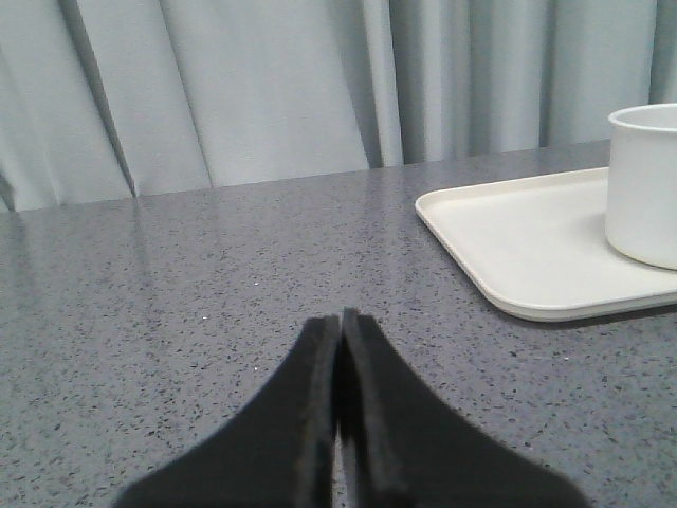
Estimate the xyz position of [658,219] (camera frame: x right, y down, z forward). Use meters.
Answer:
(0.186, -0.006, 0.305)

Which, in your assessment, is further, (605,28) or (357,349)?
(605,28)

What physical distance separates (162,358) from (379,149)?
0.40 metres

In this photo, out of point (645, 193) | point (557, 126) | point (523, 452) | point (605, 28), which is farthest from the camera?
point (557, 126)

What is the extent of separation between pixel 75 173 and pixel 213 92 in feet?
0.57

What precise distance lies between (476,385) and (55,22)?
51.4cm

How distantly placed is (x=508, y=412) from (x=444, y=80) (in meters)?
0.45

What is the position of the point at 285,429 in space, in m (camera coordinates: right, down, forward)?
(-0.007, 0.027, 0.071)

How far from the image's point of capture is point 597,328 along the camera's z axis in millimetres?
269

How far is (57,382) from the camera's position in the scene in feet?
0.90

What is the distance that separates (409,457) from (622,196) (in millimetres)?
313

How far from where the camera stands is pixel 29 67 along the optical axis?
0.52 meters

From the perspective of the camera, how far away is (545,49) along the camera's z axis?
610mm

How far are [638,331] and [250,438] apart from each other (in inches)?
10.05

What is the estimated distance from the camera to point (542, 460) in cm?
20.2

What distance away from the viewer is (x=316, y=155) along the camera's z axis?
602mm

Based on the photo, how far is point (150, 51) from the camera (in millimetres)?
531

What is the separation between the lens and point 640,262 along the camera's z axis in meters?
0.33

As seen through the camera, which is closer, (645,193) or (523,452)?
(523,452)

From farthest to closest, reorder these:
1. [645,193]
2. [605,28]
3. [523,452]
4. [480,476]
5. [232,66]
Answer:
[605,28]
[232,66]
[645,193]
[523,452]
[480,476]

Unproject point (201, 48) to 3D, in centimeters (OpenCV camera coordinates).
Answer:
(-14.3, -18.8, 54.0)

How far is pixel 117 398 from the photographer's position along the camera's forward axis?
256mm

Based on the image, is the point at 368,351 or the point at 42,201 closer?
the point at 368,351
